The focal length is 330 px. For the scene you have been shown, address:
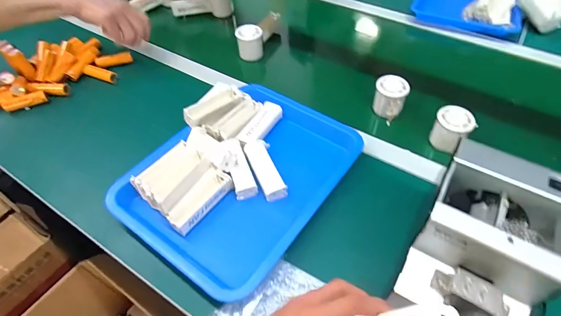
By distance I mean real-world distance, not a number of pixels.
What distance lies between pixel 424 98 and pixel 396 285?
38.1 centimetres

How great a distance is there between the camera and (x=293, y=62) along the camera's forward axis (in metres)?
1.236

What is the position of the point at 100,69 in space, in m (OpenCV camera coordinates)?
(-0.377, -0.184, 0.703)

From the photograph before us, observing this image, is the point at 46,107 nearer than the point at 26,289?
Yes

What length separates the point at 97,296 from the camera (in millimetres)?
854

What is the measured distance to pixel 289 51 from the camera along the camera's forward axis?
3.971ft

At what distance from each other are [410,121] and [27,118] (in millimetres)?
741

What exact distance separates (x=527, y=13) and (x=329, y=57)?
58.2 centimetres

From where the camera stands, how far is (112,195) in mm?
469

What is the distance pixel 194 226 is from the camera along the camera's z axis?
46.6 cm

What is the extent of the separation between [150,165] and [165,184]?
7.7cm

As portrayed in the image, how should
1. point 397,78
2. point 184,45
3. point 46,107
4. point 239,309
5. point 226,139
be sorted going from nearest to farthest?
point 239,309 → point 226,139 → point 397,78 → point 46,107 → point 184,45

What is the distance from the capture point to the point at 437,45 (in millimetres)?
1063

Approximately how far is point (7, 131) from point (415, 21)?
0.982 metres

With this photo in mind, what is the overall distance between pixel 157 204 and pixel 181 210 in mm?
40

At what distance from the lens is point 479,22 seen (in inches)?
31.52

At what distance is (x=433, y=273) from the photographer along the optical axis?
0.340m

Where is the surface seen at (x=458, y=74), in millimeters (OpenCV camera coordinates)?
(564, -265, 1021)

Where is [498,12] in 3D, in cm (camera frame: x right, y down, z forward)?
(54.4, -36.4, 80.3)

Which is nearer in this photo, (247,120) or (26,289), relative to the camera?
(247,120)

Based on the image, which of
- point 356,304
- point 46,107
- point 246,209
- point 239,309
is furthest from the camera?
point 46,107

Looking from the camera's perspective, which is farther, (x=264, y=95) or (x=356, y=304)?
(x=264, y=95)

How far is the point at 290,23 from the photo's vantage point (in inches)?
46.10
